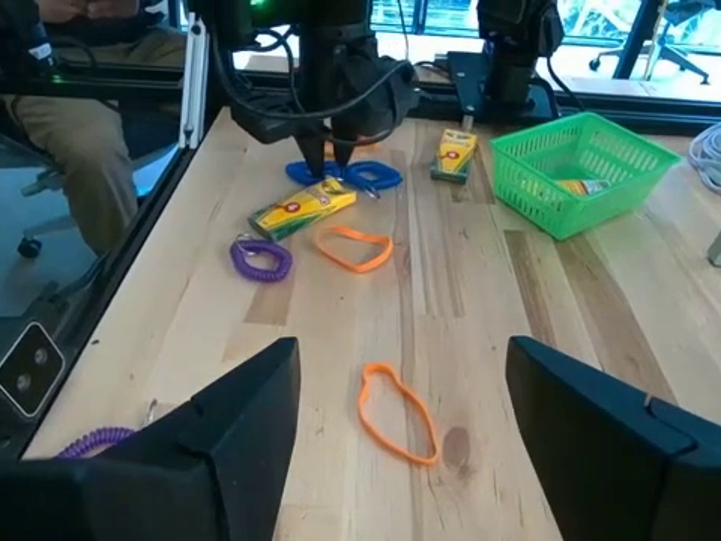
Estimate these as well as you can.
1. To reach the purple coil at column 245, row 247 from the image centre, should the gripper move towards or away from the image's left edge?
towards
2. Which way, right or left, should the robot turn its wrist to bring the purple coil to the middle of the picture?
left
